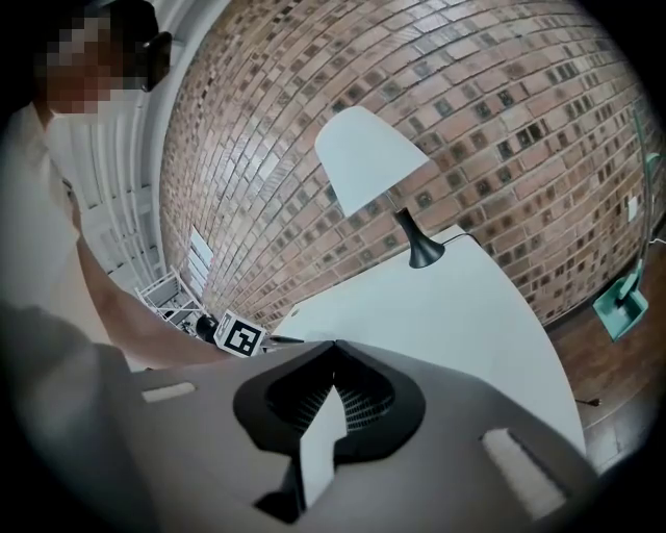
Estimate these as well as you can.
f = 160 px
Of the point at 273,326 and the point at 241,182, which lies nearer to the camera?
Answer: the point at 241,182
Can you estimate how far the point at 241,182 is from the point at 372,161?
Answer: 62.5cm
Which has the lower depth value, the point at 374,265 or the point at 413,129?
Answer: the point at 413,129
